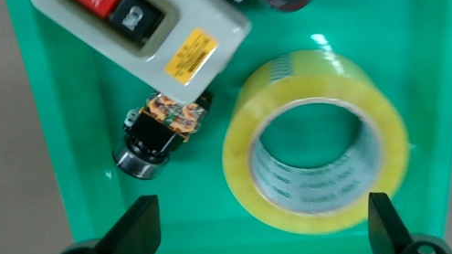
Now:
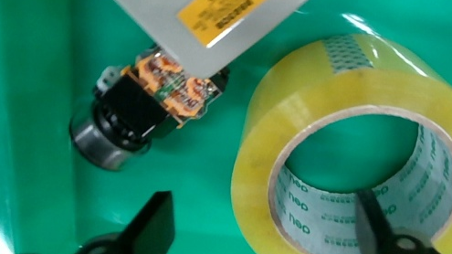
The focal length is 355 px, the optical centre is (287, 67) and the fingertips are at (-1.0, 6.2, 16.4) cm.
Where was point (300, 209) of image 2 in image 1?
[283, 183]
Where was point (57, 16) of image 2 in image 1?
[91, 85]
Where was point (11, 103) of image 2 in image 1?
[73, 146]
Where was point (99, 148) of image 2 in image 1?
[135, 165]
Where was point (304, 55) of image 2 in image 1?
[258, 74]
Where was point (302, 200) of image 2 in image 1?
[285, 177]
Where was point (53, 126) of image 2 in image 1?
[102, 157]
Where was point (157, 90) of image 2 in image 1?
[164, 119]
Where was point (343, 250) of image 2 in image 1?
[316, 204]
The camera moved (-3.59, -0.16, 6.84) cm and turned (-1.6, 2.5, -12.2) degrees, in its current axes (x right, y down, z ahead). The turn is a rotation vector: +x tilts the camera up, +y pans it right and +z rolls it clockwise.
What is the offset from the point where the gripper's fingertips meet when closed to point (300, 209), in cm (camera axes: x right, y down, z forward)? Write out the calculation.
Same point in image 1: (283, 183)
Lens distortion: small
With the camera's turn undone = (283, 183) rotated by (1.6, -2.5, 12.2) degrees = (244, 167)
Parallax in x = 244 - 300 = -56 px
Pixels from centre = 244 - 287 = -43 px
Depth = (focal length * move right - pixels from centre * move ahead) / parallax = (355 * (-3.59) - (-43) * 6.84) / (-56) = (-1274.45 - (-294.12)) / (-56) = -980.33 / (-56) = 17.5 cm
Right of the camera = (x - centre x) * depth / focal length = (300 - 287) * 17.5 / 355 = 0.6 cm
Down from the camera = (y - centre y) * depth / focal length = (209 - 67) * 17.5 / 355 = 7.0 cm
From the fingertips = (right, down, depth) - fingertips = (0.6, 7.0, 17.5) - (-1.0, 6.2, 16.4) = (1.6, 0.8, 1.1) cm
Between the fingers? maybe
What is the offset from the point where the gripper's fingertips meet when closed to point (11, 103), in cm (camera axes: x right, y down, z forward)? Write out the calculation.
Same point in image 1: (73, 146)
Lens distortion: small
With the camera's turn undone = (73, 146) rotated by (1.6, -2.5, 12.2) degrees = (41, 88)
Parallax in x = 41 - 11 = 30 px
Pixels from centre = 41 - 287 = -246 px
Depth = (focal length * move right - pixels from centre * move ahead) / parallax = (355 * (-3.59) - (-246) * 6.84) / 30 = (-1274.45 - (-1682.64)) / 30 = 408.19 / 30 = 13.6 cm
Right of the camera = (x - centre x) * depth / focal length = (11 - 287) * 13.6 / 355 = -10.6 cm
Down from the camera = (y - centre y) * depth / focal length = (103 - 67) * 13.6 / 355 = 1.4 cm
From the fingertips = (right, down, depth) - fingertips = (-10.6, 1.4, 13.6) - (-1.0, 6.2, 16.4) = (-9.6, -4.8, -2.8) cm
Between the fingers? no
